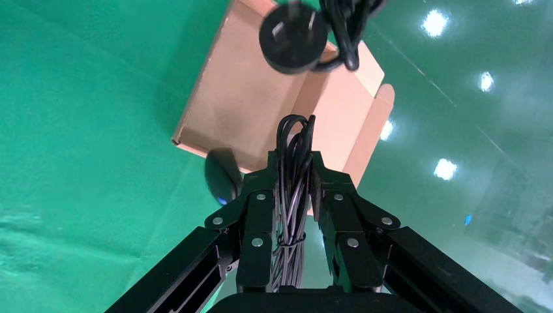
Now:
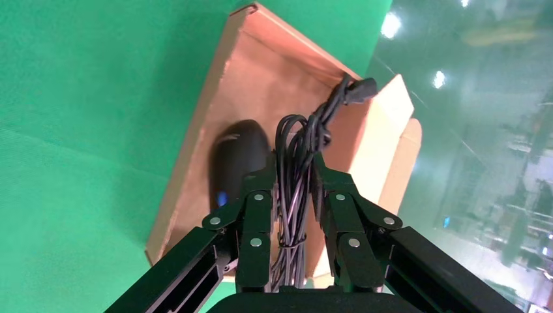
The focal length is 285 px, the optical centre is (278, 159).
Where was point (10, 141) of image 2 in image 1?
[105, 59]
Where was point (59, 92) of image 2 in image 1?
[131, 34]
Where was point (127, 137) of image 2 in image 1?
[166, 66]
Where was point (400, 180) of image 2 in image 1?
[375, 134]
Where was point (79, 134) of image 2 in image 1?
[139, 60]
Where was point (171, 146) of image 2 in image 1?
[192, 76]
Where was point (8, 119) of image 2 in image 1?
[105, 47]
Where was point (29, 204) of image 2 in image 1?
[111, 98]
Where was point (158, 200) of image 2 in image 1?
[182, 110]
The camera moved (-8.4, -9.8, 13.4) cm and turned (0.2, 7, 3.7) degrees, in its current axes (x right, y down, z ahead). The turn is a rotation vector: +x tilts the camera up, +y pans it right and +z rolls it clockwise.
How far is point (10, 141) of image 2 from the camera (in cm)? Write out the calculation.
Match in image 1: (105, 59)
Lens distortion: small
Corrected for the turn = (105, 59) rotated by (-0.2, -7, -3.7) degrees = (47, 65)
Disparity in y = 65 - 141 = -76 px
Pixels from centre = 65 - 159 = -94 px
Depth = (focal length * move down - pixels from centre * move ahead) / disparity = (285 * (-9.8) - (-94) * 13.4) / (-76) = (-2793 - (-1259.6)) / (-76) = -1533.4 / (-76) = 20.2 cm
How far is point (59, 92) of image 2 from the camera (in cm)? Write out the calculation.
Match in image 1: (131, 34)
Lens distortion: small
Corrected for the turn = (131, 34) rotated by (-0.2, -7, -3.7) degrees = (75, 37)
Disparity in y = 37 - 92 = -55 px
Pixels from centre = 37 - 159 = -122 px
Depth = (focal length * move down - pixels from centre * move ahead) / disparity = (285 * (-9.8) - (-122) * 13.4) / (-55) = (-2793 - (-1634.8)) / (-55) = -1158.2 / (-55) = 21.1 cm
